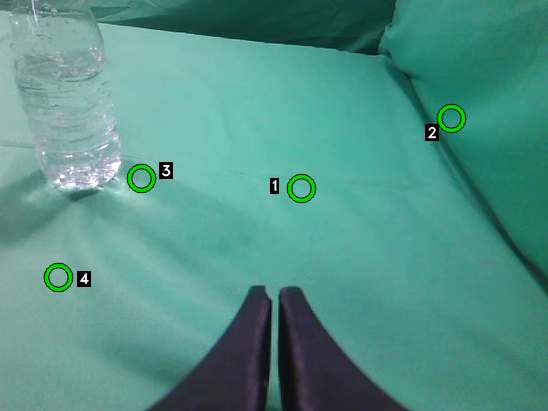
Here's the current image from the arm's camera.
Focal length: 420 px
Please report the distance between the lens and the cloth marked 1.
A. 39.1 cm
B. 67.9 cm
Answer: A
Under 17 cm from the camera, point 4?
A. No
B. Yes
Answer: A
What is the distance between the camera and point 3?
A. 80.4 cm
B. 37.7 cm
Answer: B
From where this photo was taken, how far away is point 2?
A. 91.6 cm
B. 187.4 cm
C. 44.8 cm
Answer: C
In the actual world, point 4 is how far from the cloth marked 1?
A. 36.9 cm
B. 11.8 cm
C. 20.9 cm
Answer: C
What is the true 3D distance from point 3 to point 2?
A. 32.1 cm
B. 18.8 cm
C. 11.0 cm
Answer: A
